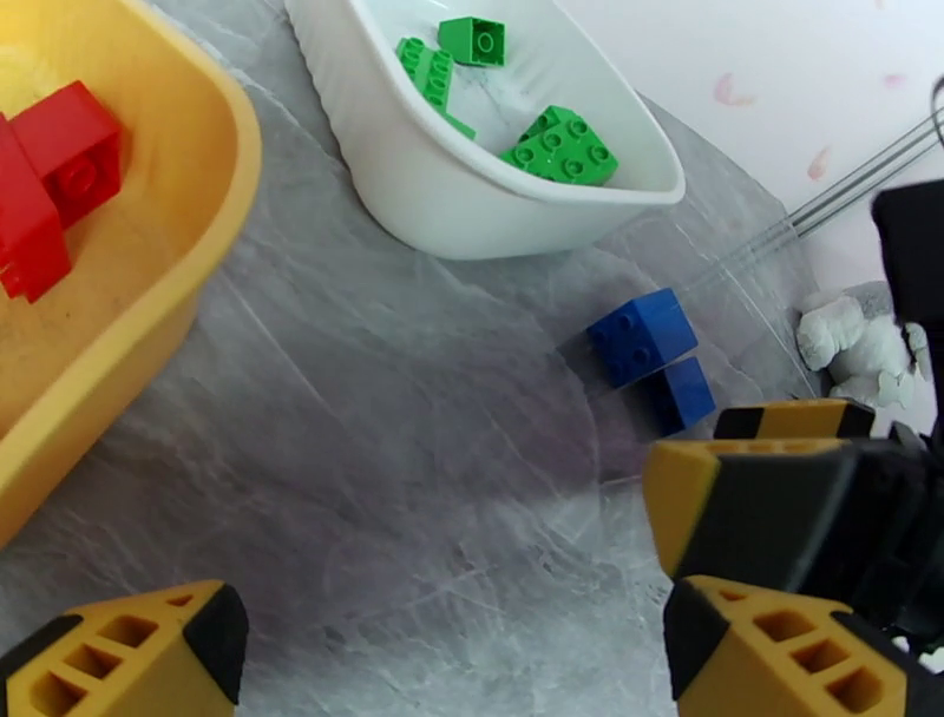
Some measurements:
- Compared with the red lego located at (80, 130), which side is the white dish located at (437, 188) on in the image, left or right?
[A] right
[B] left
- A
- Pick right or left: which side of the white dish located at (437, 188) is the blue lego located at (647, 331) on in the image?
[A] right
[B] left
- A
- Taking the white dish located at (437, 188) as the starting point, is the blue lego located at (647, 331) up or down in the frame?
[A] down
[B] up
- A
- To put the red lego located at (80, 130) at the blue lego located at (647, 331), which way in the frame must it move? Pick up or down.
[A] down
[B] up
- A
